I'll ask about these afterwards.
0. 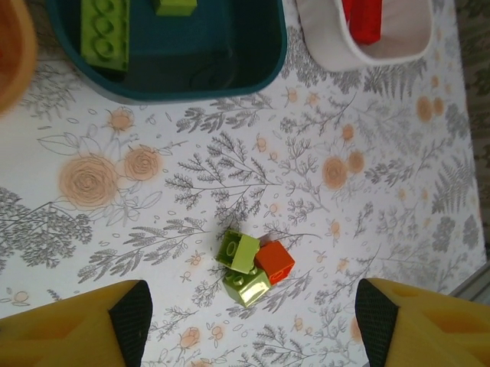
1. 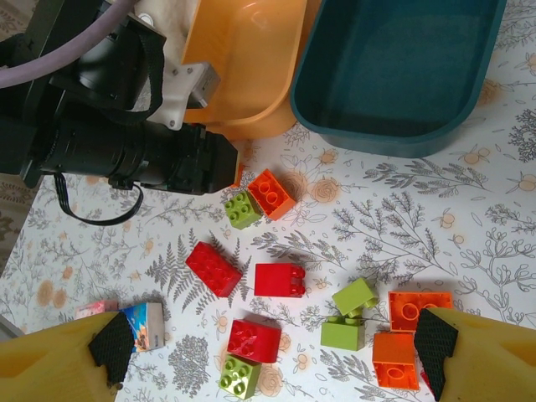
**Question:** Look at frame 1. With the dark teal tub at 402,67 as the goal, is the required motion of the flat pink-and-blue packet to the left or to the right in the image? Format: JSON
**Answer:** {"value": "right"}

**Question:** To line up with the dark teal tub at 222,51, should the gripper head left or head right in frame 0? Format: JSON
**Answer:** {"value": "left"}

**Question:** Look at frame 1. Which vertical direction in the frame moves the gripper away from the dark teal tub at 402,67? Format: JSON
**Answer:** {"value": "down"}

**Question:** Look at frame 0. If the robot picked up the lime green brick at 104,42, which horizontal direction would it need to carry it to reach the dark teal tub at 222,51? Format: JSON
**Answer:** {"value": "right"}

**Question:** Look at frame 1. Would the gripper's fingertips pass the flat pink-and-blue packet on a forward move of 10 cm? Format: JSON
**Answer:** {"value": false}

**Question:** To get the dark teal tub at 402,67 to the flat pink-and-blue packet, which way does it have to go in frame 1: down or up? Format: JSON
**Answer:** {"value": "down"}

